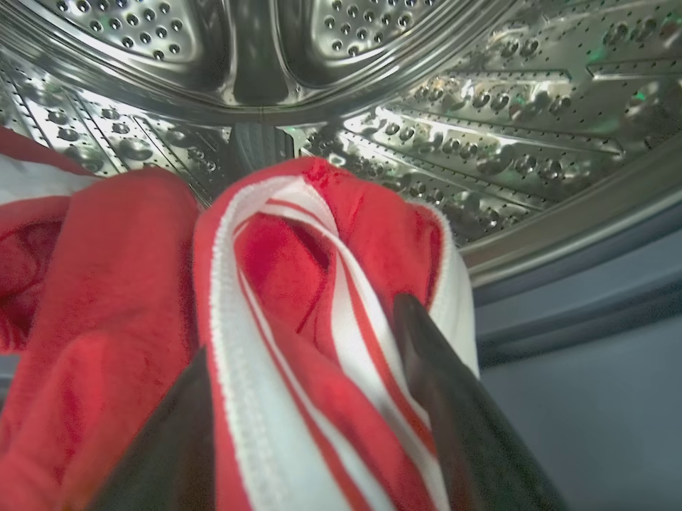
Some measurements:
**Question:** What's the z-distance of point (215,24) from the camera, in cm? Digits only.
**Answer:** 29.2

**Question:** Order point (53,78) and point (288,101) by distance to the camera: which is closest?
**Answer:** point (53,78)

**Question:** depth check: point (298,66) vs point (165,33), which is farther
**Answer:** point (298,66)

**Question:** Point (52,96) is how far from the camera, in cm? Digits only.
**Answer:** 26.4

**Question:** What distance separates point (46,113) from the camera, in cm? Digits only.
**Answer:** 26.0

**Question:** From point (165,33), how far is point (52,96), in cm? Digits only.
**Answer:** 10.8

